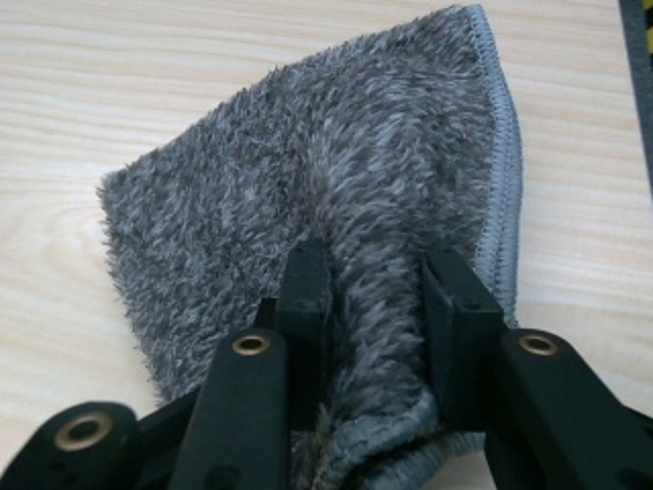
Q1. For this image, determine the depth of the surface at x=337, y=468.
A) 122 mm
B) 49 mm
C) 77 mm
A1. C) 77 mm

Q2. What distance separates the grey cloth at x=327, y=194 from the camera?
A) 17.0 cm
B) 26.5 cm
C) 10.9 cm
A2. C) 10.9 cm

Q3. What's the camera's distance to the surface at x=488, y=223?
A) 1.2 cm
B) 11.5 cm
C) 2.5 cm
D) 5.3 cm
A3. B) 11.5 cm

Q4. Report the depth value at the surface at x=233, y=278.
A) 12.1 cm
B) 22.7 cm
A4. A) 12.1 cm

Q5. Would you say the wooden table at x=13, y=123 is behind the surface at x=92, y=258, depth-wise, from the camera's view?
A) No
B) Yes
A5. B) Yes

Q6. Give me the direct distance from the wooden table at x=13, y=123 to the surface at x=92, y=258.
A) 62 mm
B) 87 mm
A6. B) 87 mm

